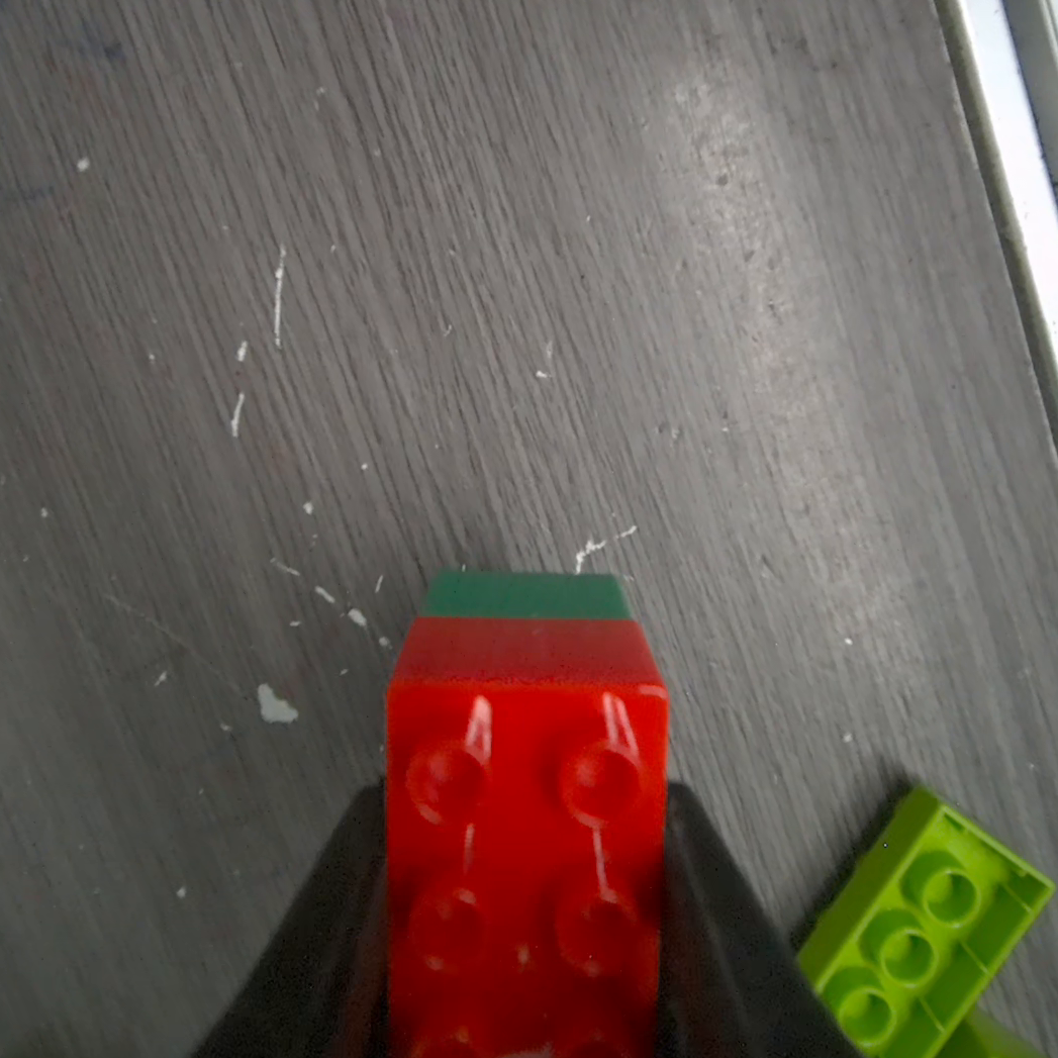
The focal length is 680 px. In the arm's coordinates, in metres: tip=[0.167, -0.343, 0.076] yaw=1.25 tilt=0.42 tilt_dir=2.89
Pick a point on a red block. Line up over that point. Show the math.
Red block: at (529, 704)
Going straight down, the gripper lands at: (510, 828)
Error right in the image ≈ 0.003 m
Error up in the image ≈ 0.026 m
Image right, in the arm's axes = (cos(yaw), sin(yaw)) = (cos(1.25), sin(1.25)) = (0.315, 0.949)
Image up, in the arm's axes = (-sin(yaw), cos(yaw)) = (-0.949, 0.315)
Move = error right × image right + error up × image up = 0.003 × (0.315, 0.949) + 0.026 × (-0.949, 0.315) = (-0.024, 0.011) m
Target = tip + move = (0.167, -0.343) + (-0.024, 0.011) = (0.143, -0.332) m
Distance to move = √((-0.024)² + 0.011²) = 0.026 m
Lined up before moving (within 0.02 m)? 0.026 ≥ 0.02, so no
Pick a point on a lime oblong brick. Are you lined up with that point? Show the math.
Lime oblong brick: at (940, 902)
Going straight down, the gripper lands at: (510, 828)
Error right in the image ≈ 0.097 m
Error up in the image ≈ -0.053 m
Image right, in the arm's axes = (cos(yaw), sin(yaw)) = (cos(1.25), sin(1.25)) = (0.315, 0.949)
Image up, in the arm's axes = (-sin(yaw), cos(yaw)) = (-0.949, 0.315)
Move = error right × image right + error up × image up = 0.097 × (0.315, 0.949) + (-0.053) × (-0.949, 0.315) = (0.081, 0.075) m
Target = tip + move = (0.167, -0.343) + (0.081, 0.075) = (0.248, -0.268) m
Distance to move = √(0.081² + 0.075²) = 0.110 m
Lined up (within 0.02 m)? 0.110 ≥ 0.02, so no
